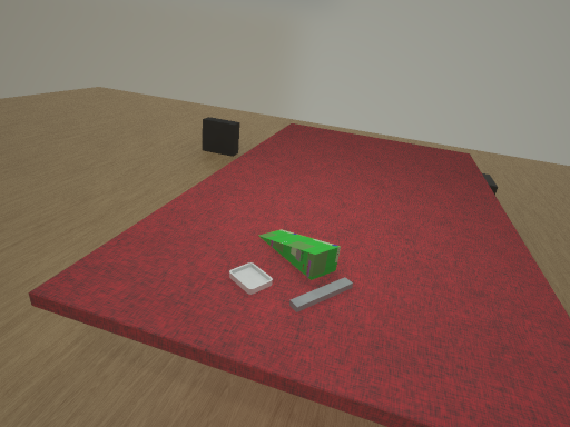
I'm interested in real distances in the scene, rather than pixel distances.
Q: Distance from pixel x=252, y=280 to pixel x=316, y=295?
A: roughly 12.1 centimetres
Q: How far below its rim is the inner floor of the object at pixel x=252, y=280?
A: roughly 0.8 centimetres
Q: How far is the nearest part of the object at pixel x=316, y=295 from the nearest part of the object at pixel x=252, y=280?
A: roughly 5.9 centimetres
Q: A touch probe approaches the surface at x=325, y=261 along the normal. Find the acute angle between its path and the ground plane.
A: roughly 0 degrees
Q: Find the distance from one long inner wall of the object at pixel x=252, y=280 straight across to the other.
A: roughly 4.7 centimetres
